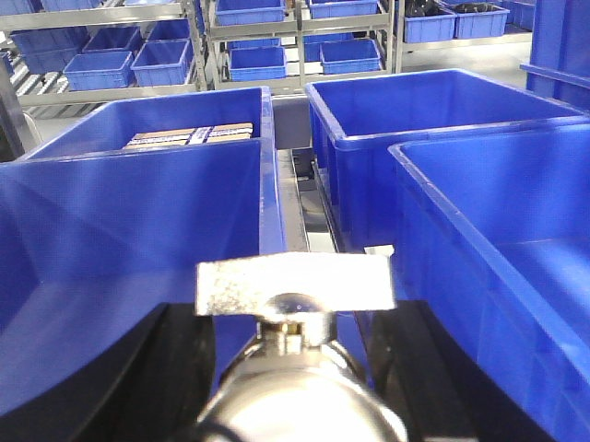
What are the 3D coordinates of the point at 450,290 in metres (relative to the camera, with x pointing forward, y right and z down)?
(0.403, 0.148, 0.080)

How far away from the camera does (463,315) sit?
0.38 metres

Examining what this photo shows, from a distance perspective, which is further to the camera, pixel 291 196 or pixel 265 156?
pixel 291 196

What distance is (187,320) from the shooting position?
11.0cm

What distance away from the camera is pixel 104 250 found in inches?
23.04

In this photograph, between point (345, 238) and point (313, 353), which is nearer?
point (313, 353)

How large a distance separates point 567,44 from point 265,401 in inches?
39.64

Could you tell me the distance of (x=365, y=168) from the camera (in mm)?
583

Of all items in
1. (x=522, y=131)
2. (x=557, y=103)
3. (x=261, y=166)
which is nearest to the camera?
(x=261, y=166)

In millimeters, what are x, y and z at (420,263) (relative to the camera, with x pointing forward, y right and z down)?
(485, 147, 67)

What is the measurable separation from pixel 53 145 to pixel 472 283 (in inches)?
23.69

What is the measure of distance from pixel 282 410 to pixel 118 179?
1.692 ft

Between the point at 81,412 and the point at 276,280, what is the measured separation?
1.77 inches

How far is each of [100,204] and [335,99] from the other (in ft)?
1.93

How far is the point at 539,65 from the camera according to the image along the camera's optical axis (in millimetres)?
950

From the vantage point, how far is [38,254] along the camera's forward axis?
57.9 centimetres

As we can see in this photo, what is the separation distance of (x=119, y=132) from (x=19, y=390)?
0.58m

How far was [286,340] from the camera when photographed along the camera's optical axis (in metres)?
0.10

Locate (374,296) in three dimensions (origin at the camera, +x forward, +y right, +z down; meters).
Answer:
(0.102, 0.020, 0.022)

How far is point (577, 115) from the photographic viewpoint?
570mm

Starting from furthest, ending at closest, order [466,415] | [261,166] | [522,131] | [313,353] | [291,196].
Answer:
1. [291,196]
2. [522,131]
3. [261,166]
4. [313,353]
5. [466,415]

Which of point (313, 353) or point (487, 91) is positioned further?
point (487, 91)

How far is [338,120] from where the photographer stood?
3.316 ft
